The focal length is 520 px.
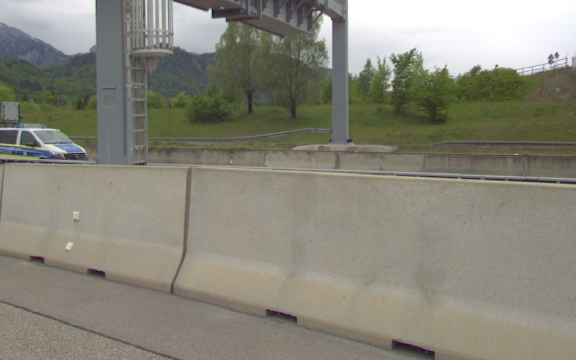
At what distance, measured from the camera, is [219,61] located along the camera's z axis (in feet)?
192

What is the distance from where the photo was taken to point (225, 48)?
55.9m

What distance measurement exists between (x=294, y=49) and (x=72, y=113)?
1409 inches

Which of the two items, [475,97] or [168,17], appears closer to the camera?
[168,17]

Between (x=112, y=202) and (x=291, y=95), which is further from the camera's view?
(x=291, y=95)

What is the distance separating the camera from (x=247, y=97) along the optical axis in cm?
5795

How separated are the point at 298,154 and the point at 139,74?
14.2m

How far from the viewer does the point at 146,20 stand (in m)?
8.65

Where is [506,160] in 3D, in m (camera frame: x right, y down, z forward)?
(8.11, -0.75, 20.15)

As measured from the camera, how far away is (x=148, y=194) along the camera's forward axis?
5.26 meters

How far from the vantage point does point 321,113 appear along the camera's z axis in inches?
2263

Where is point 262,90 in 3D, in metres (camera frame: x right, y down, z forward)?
(-2.54, -8.57, 50.59)

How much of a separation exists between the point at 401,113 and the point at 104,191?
50283 millimetres

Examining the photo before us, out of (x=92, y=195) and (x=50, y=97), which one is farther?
(x=50, y=97)

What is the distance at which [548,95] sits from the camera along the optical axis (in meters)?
57.1

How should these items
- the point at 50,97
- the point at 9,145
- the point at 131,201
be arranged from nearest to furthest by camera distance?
the point at 131,201 → the point at 9,145 → the point at 50,97

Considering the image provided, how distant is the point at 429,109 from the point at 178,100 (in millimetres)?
34874

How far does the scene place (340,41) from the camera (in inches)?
895

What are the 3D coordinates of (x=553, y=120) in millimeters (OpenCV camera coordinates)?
(21790, -4858, 44611)

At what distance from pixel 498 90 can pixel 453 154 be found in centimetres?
4321

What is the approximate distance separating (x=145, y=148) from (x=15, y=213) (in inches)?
126

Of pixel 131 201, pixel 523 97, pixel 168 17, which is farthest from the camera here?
pixel 523 97

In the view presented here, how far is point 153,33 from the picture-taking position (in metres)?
8.98
